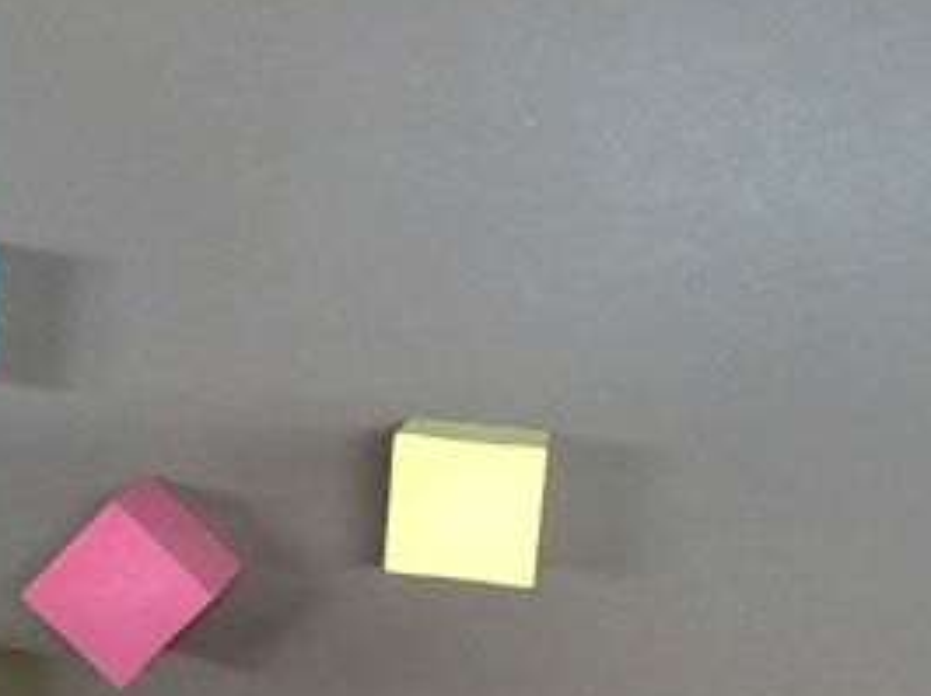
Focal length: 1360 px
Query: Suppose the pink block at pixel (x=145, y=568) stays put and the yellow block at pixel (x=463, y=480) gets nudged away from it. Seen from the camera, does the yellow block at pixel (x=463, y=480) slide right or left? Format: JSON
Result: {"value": "right"}
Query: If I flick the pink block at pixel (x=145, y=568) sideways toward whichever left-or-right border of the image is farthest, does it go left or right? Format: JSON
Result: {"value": "right"}
